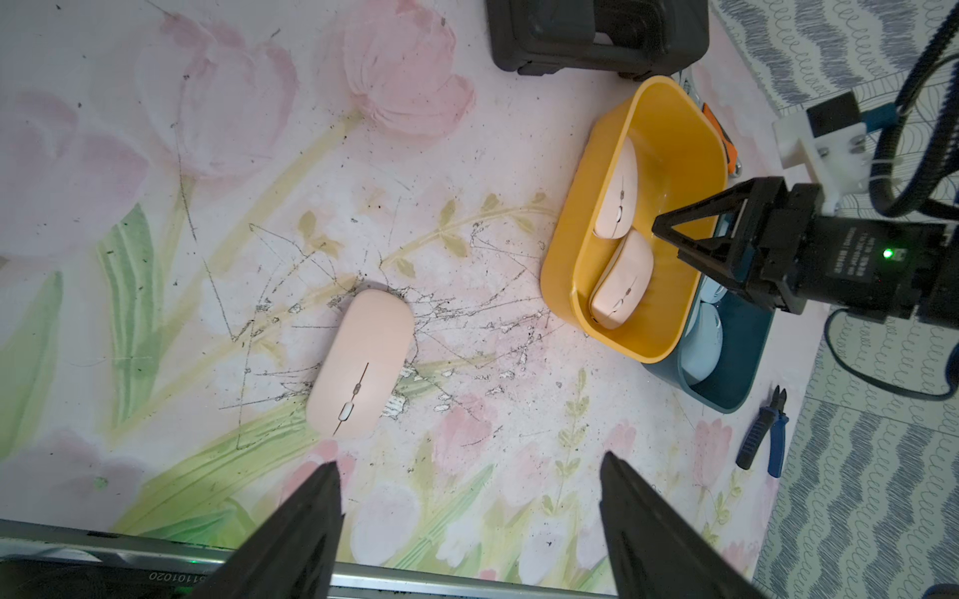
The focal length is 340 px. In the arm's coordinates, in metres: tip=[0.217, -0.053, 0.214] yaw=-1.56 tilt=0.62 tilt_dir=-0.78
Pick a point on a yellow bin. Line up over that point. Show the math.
Yellow bin: pixel (681, 156)
Going straight down, the gripper lands at: (366, 354)
Gap right in the picture ≈ 0.350 m
Gap up in the picture ≈ 0.182 m
Picture right, in the arm's axes = (cos(yaw), sin(yaw)) = (cos(-1.56), sin(-1.56)) = (0.011, -1.000)
Picture up, in the arm's axes = (-sin(yaw), cos(yaw)) = (1.000, 0.011)
Move = gap right · picture right + gap up · picture up = 0.350 · (0.011, -1.000) + 0.182 · (1.000, 0.011) = (0.186, -0.348) m
Goal = tip + move = (0.217, -0.053) + (0.186, -0.348) = (0.403, -0.401) m
Distance to move = √(0.186² + (-0.348)²) = 0.395 m
Lined up before the move (within 0.02 m)? 0.395 ≥ 0.02, so no
